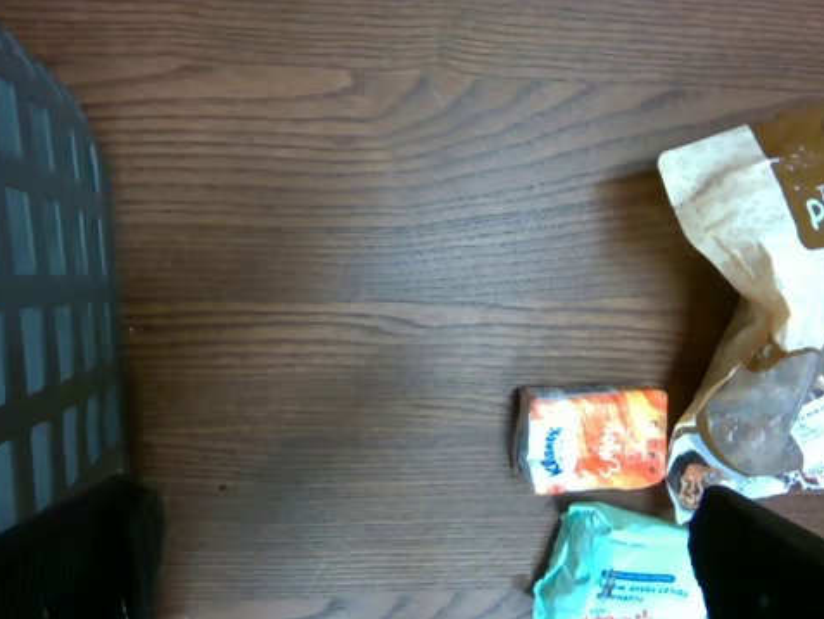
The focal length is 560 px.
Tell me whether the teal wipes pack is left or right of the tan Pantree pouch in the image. Left.
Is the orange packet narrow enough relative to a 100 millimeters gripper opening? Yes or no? Yes.
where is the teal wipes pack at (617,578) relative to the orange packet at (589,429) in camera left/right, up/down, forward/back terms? Right 16 millimeters, then down 80 millimeters, then forward 4 millimeters.
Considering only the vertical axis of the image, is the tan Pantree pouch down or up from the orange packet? Up.
